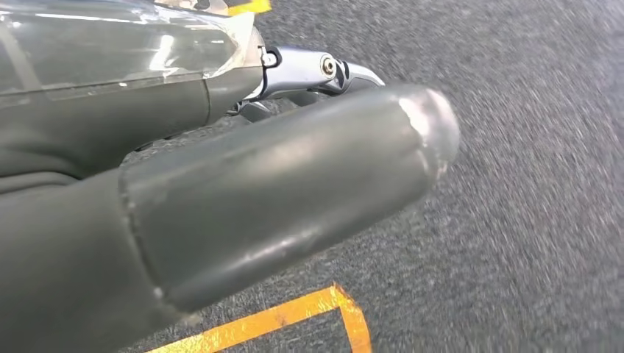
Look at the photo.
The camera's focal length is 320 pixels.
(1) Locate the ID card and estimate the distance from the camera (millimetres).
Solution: I can't see the ID card here.
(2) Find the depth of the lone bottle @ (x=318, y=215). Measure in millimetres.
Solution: I can't tell, because I don't see any lone bottle.
(3) Say whether the spot at (x=561, y=170) is located less than 320 millimetres from the camera that shot this.
Solution: Nope
(4) Let me know the depth of the spot at (x=573, y=211). Measure in millimetres.
Solution: 735 millimetres
(5) What depth does the camera see the carpet @ (x=530, y=184) at? Measure in millimetres.
Solution: 739 millimetres
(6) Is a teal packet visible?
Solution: Nope
